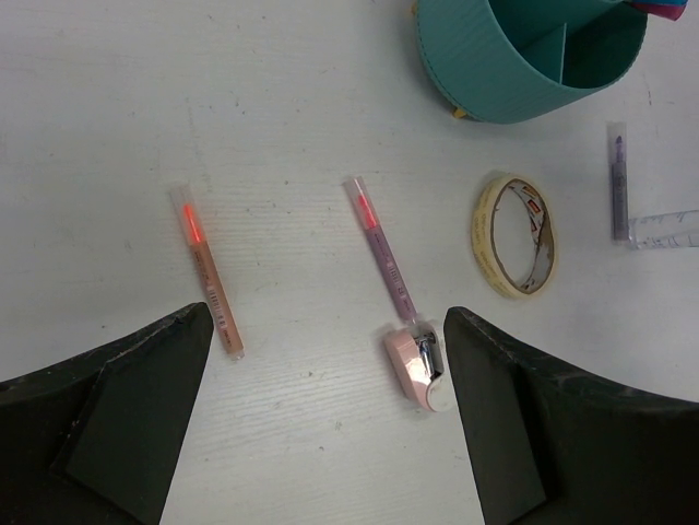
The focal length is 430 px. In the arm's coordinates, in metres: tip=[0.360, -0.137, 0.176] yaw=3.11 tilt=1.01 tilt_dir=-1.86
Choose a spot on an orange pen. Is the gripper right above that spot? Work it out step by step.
Orange pen: pixel (180, 194)
Spot straight below the gripper: (249, 307)
Offset right in the image ~ -0.046 m
Offset up in the image ~ 0.075 m
Image right, in the arm's axes = (cos(yaw), sin(yaw)) = (cos(3.11), sin(3.11)) = (-1.000, 0.032)
Image up, in the arm's axes = (-sin(yaw), cos(yaw)) = (-0.032, -1.000)
Move = offset right * image right + offset up * image up = -0.046 * (-1.000, 0.032) + 0.075 * (-0.032, -1.000) = (0.044, -0.076) m
Target = tip + move = (0.360, -0.137) + (0.044, -0.076) = (0.404, -0.213) m
Distance to move = sqrt(0.044**2 + (-0.076)**2) = 0.088 m
Lined up (within 0.02 m)? 0.088 >= 0.02, so no
